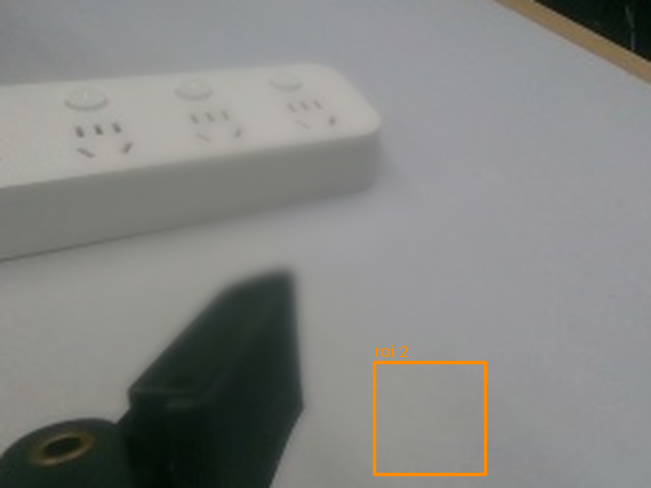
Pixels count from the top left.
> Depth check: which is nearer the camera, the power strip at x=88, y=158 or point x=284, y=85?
The power strip at x=88, y=158, I think.
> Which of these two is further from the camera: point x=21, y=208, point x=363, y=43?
Point x=363, y=43, I'd say.
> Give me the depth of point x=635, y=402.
Roughly 210mm from the viewpoint.
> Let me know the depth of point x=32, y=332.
Around 216mm.
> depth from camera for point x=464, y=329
Its depth is about 231mm.
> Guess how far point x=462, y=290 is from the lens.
It's about 248mm away.
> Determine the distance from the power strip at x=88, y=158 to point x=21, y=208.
About 28mm.
